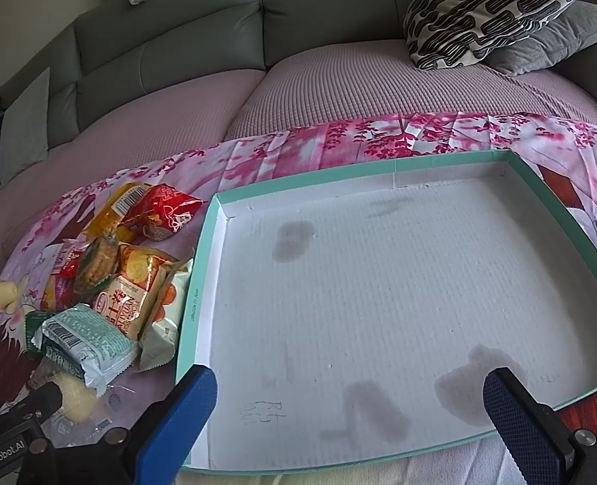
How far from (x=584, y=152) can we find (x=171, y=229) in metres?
0.506

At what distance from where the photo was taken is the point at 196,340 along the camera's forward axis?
205mm

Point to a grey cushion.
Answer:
(567,35)

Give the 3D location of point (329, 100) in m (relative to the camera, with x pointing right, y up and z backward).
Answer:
(0.044, 0.230, -0.482)

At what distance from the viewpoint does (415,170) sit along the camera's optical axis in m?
0.282

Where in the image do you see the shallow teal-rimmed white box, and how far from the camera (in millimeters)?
(206, 271), 249 millimeters

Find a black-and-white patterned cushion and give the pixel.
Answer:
(488,4)

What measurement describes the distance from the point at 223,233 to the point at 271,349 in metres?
0.131

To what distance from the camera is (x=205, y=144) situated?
54.6 centimetres

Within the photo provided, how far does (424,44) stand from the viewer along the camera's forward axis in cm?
49.0

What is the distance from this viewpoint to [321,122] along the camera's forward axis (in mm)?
452

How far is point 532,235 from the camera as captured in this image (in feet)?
0.708

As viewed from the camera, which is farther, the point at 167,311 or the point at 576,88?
the point at 576,88

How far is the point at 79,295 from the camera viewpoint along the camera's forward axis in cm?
26.7

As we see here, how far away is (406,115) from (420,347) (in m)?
0.333

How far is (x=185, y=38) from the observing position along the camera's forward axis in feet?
2.823

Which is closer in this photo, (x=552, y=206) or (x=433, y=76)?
(x=552, y=206)

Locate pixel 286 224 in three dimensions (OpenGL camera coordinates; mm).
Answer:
(-11, 16, -286)

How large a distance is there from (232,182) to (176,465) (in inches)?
12.50

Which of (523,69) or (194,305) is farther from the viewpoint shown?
(523,69)

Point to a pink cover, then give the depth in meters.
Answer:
(342, 82), 0.515 meters
